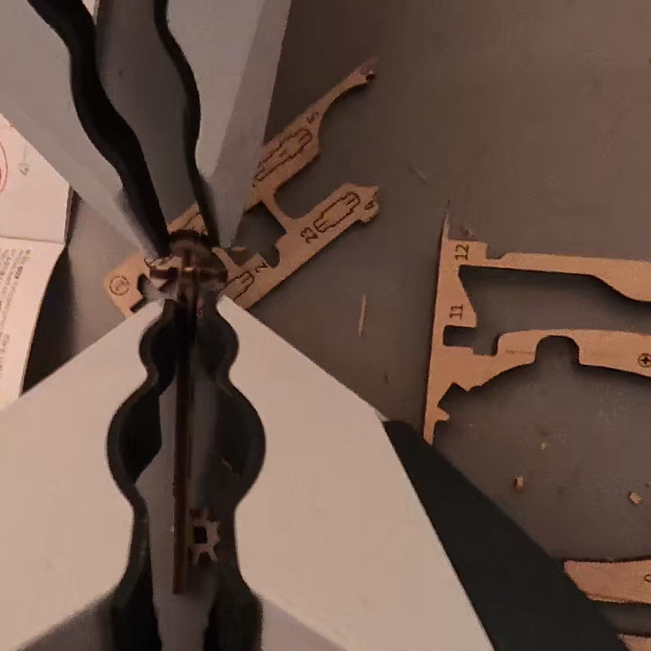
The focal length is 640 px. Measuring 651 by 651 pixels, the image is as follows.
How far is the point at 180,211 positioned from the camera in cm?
15.8

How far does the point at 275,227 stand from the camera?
0.16 metres

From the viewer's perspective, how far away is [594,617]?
0.07 metres

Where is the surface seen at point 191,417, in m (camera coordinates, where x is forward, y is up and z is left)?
(0.149, -0.023, 0.034)

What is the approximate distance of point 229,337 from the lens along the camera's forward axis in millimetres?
116

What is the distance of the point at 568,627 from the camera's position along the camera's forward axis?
0.236 ft

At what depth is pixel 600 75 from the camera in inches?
6.70

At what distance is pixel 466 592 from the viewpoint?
0.07 meters

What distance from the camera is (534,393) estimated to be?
0.527 ft

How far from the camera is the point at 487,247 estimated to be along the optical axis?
156mm
